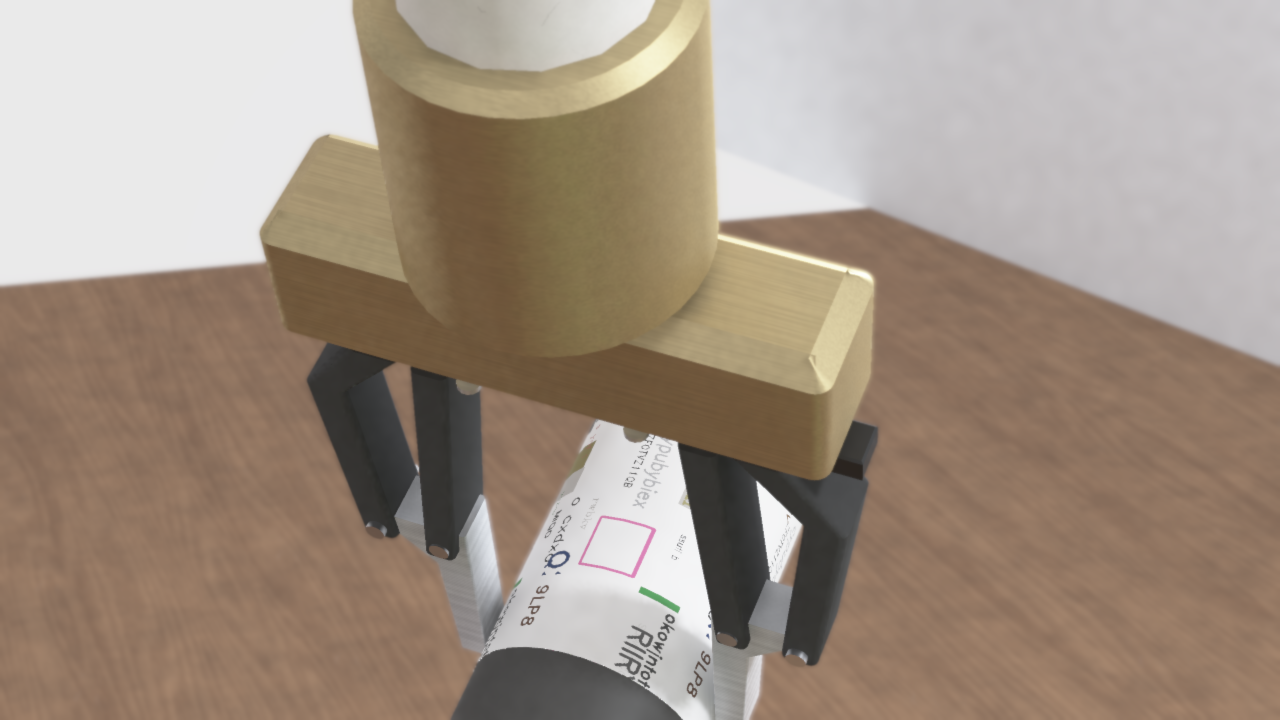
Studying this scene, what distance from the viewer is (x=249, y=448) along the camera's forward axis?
11.614ft

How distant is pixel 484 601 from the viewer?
56.0 centimetres

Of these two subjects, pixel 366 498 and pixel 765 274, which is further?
pixel 366 498

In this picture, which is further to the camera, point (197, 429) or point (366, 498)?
point (197, 429)

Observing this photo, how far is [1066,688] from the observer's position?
2.919 metres

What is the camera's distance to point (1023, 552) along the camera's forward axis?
3272 mm

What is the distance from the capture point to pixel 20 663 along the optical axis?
2.916 metres

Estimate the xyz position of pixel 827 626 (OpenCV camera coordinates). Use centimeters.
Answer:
(3.8, 5.4, 50.8)

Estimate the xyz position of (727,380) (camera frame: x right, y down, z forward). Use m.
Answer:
(0.015, 0.004, 0.439)

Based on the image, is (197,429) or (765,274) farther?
(197,429)

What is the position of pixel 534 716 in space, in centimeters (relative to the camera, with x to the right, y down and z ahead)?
(-2.2, 7.5, 53.3)

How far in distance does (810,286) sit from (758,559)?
92 millimetres

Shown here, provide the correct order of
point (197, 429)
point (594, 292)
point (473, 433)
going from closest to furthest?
1. point (594, 292)
2. point (473, 433)
3. point (197, 429)

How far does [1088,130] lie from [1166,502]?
0.961m

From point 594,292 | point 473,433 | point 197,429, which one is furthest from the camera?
point 197,429

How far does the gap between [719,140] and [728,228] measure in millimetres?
531

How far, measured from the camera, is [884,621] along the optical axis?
120.96 inches

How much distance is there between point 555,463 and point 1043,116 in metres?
1.246

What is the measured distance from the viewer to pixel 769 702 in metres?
2.870

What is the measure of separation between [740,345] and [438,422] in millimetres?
85

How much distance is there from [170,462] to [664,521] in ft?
9.843

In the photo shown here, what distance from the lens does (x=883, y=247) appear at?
4482 millimetres

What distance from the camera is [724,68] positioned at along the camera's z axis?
5.000 metres
